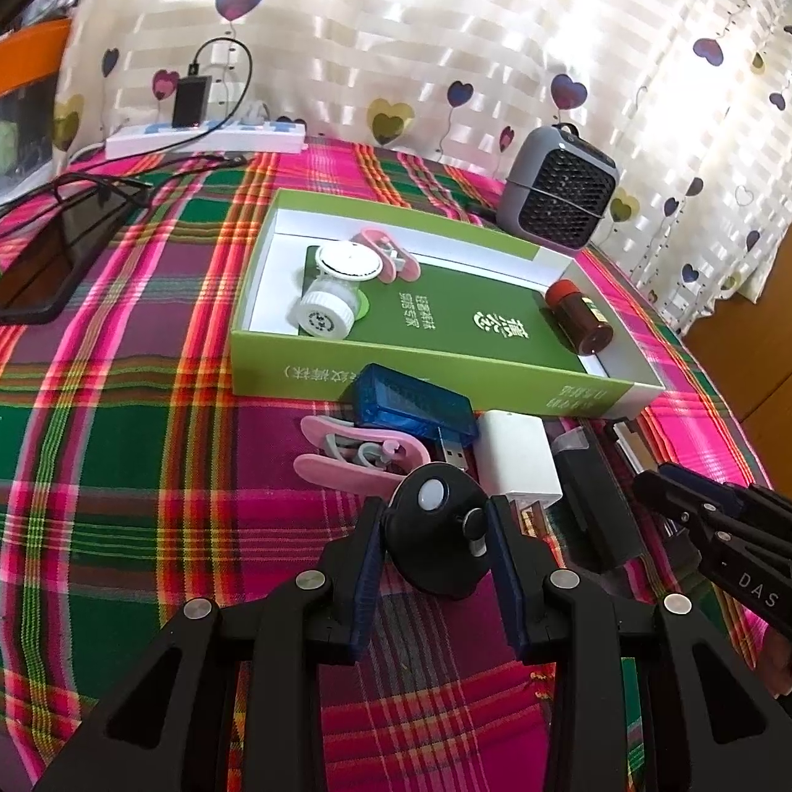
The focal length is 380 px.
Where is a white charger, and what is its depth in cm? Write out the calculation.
Location: (513, 456)
Edges: (499, 410), (526, 507)
Size in the image = √((526 - 499)² + (507 - 410)²) = 101 px
Real size ≈ 4.3 cm
Depth = focal length × real size / size in the image = 380 × 4.3 / 101 = 16.2 cm
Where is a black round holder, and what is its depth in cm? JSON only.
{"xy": [434, 517], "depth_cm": 11.2}
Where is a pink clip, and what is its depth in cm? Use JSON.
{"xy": [400, 263], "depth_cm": 22.5}
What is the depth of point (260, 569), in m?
0.107
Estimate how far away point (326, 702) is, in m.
0.087
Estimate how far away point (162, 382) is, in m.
0.132
